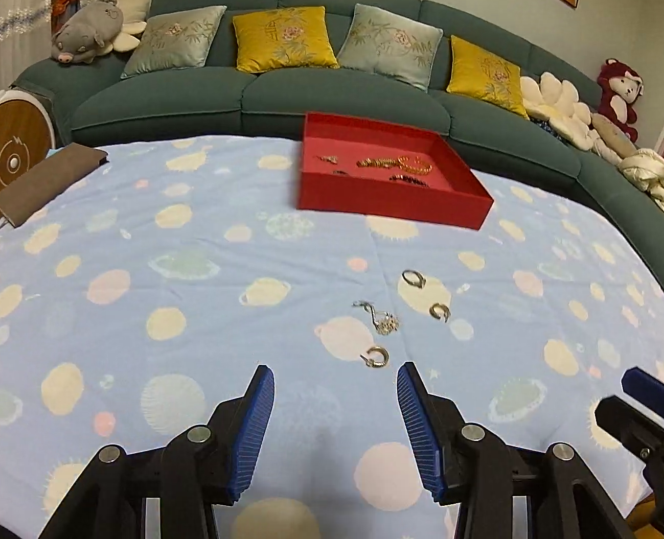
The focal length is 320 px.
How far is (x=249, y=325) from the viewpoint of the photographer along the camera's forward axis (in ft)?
0.780

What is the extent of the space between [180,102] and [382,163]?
78.9 centimetres

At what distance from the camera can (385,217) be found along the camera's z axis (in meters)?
0.371

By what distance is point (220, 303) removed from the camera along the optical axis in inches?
9.82

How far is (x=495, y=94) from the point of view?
3.770 feet

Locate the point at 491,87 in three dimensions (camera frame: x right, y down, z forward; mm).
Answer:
(718, -854, 1144)

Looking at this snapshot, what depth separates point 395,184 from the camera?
0.339 meters

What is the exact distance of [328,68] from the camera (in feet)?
3.666

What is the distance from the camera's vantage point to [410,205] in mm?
359

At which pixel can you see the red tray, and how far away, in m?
[386,204], 0.358 m

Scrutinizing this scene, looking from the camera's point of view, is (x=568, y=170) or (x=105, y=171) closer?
(x=105, y=171)

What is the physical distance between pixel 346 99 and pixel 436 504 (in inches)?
40.85

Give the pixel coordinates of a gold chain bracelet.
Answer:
(397, 162)

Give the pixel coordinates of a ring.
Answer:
(414, 278)

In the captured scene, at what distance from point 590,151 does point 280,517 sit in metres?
1.904

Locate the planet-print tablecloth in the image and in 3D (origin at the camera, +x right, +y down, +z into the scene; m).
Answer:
(130, 268), at (-0.194, -0.005, 0.262)

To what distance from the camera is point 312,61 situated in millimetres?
1098

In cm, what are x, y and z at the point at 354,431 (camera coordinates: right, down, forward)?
(1.5, 10.6, 18.7)

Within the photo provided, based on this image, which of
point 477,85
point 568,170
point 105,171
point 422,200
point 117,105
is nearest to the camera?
point 422,200

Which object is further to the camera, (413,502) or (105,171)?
(105,171)

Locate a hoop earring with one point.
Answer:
(376, 359)

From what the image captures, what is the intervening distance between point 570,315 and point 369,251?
0.258 metres
